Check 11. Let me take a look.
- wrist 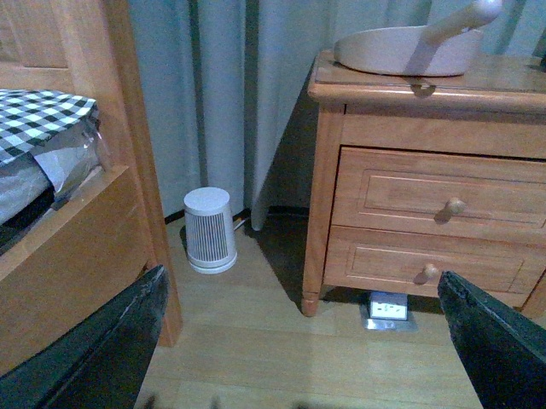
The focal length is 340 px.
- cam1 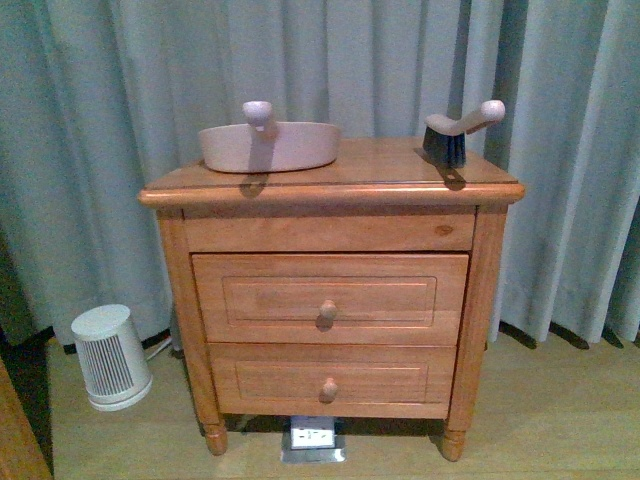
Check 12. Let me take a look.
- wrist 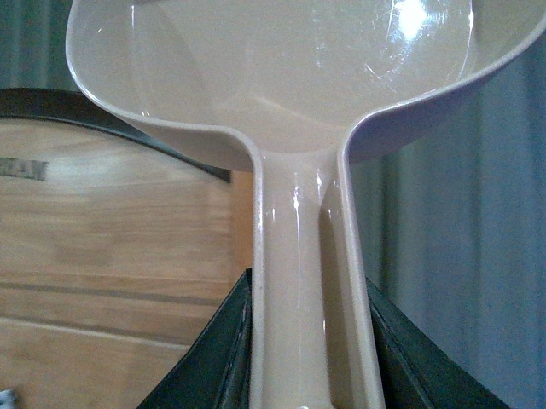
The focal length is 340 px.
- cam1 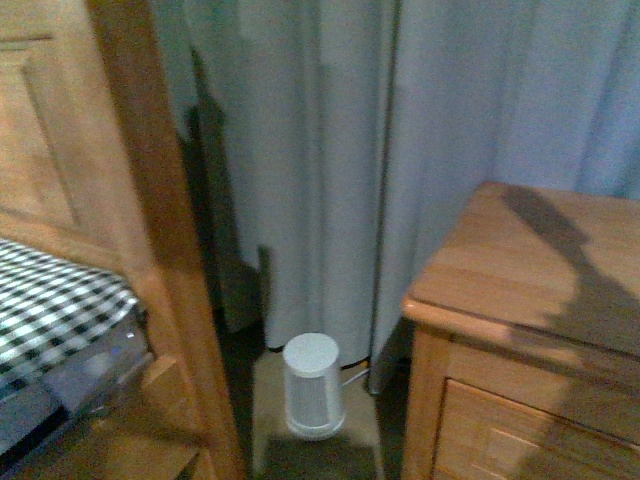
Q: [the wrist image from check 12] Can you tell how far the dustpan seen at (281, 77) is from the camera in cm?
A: roughly 18.5 centimeters
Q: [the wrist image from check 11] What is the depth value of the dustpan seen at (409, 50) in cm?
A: roughly 47.3 centimeters
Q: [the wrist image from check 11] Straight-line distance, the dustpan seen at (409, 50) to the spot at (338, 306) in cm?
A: roughly 54.6 centimeters
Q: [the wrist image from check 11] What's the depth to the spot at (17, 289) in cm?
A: roughly 29.4 centimeters
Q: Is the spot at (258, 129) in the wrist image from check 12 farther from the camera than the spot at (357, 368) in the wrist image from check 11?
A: nope
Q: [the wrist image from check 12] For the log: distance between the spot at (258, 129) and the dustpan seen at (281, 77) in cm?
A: roughly 3.4 centimeters
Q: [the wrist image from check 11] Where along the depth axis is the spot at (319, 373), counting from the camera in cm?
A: roughly 65.1 centimeters
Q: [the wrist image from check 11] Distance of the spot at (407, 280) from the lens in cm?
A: roughly 64.2 centimeters
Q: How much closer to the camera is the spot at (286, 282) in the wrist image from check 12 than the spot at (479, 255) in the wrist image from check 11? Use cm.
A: 49.2 centimeters
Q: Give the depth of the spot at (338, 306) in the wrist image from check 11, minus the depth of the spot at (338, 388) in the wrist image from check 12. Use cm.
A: 70.6 centimeters
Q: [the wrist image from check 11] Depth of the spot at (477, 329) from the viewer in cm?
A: roughly 8.4 centimeters
